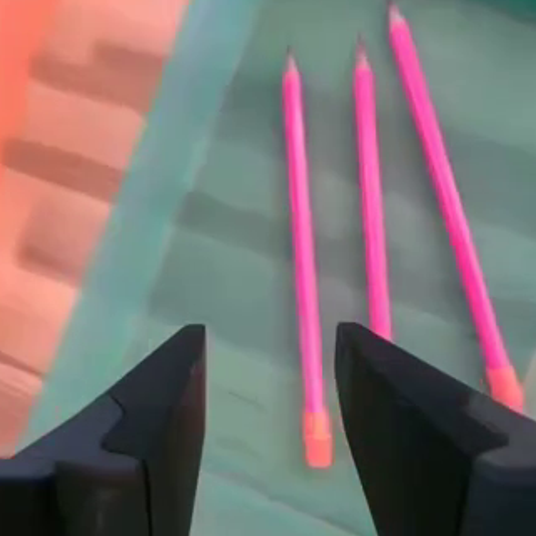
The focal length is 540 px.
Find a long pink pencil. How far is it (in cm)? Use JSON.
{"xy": [318, 418], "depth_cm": 23.8}
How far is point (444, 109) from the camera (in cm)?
23.7
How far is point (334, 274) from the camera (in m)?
0.244
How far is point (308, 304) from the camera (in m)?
0.241
